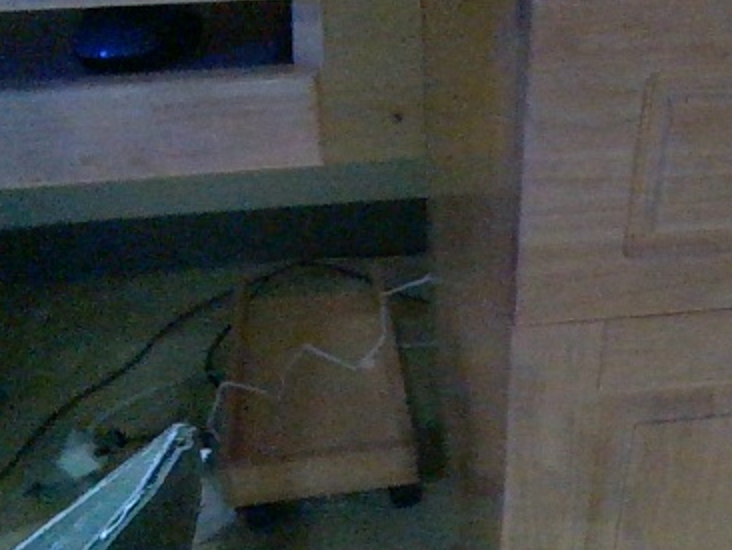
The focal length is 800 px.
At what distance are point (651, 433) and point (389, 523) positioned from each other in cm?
61.7

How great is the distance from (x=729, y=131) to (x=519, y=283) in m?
0.146

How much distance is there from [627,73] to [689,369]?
0.729ft

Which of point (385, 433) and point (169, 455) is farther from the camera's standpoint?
point (385, 433)

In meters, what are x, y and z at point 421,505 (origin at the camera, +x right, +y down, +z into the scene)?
(0.079, 0.325, 1.120)

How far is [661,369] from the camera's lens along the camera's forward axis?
1.694 feet

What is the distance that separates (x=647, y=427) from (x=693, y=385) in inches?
1.80

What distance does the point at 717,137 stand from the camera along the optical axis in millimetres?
422

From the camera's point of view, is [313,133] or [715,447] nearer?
[313,133]

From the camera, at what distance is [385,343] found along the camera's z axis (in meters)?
1.354

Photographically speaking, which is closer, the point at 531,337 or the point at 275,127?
the point at 275,127

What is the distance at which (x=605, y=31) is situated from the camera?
38.7cm

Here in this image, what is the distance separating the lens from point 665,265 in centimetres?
46.8

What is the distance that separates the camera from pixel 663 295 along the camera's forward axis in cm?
48.1

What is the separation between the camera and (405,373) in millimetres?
1331

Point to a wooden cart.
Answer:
(315, 393)

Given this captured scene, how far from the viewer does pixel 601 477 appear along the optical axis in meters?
0.573

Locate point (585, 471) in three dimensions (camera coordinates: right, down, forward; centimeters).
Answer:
(16.0, 14.4, 56.7)

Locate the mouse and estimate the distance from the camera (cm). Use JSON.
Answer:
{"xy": [135, 35], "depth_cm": 39.1}
